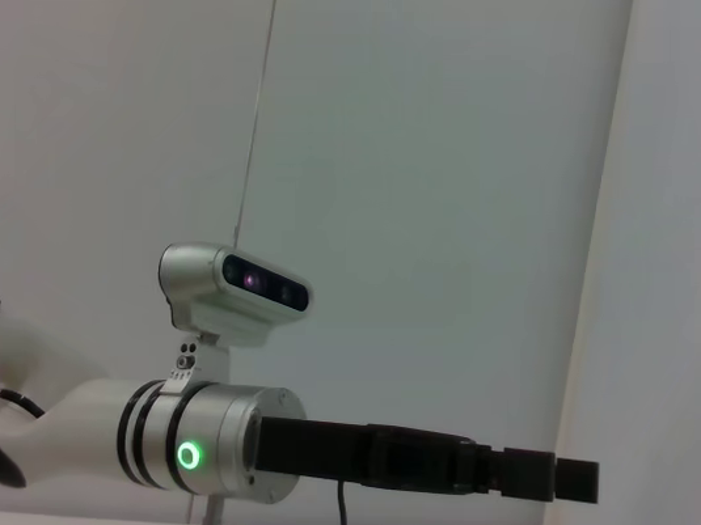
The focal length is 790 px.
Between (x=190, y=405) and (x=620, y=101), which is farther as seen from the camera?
(x=620, y=101)

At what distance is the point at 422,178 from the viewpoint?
2.671 feet

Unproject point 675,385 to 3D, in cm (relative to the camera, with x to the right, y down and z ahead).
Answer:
(28.2, 10.7, 68.9)

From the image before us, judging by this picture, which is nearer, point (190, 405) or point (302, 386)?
point (190, 405)

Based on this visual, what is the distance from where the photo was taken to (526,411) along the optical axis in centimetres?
86.4

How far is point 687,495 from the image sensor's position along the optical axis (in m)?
0.648

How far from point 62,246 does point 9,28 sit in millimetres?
194

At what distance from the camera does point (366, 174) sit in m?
0.797

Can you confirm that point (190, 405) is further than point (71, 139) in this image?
No

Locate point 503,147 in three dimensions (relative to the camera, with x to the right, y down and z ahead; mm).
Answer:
(162, -122, 835)

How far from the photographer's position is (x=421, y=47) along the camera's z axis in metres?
0.801

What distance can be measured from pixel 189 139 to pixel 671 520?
21.23 inches

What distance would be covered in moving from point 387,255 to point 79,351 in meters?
0.307

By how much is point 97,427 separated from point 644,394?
51.5 cm

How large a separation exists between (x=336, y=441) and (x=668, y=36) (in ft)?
2.015

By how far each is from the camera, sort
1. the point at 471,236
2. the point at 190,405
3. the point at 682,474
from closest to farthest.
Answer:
the point at 190,405
the point at 682,474
the point at 471,236

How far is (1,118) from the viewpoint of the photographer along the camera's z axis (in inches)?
27.69

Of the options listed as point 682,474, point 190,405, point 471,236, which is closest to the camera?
point 190,405

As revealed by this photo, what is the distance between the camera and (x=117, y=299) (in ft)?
2.434

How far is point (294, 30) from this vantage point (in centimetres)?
76.5

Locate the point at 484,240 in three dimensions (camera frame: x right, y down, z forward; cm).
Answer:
(14.2, -2.4, 83.8)

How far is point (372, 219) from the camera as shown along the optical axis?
0.803 meters

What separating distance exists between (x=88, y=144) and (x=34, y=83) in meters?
0.068
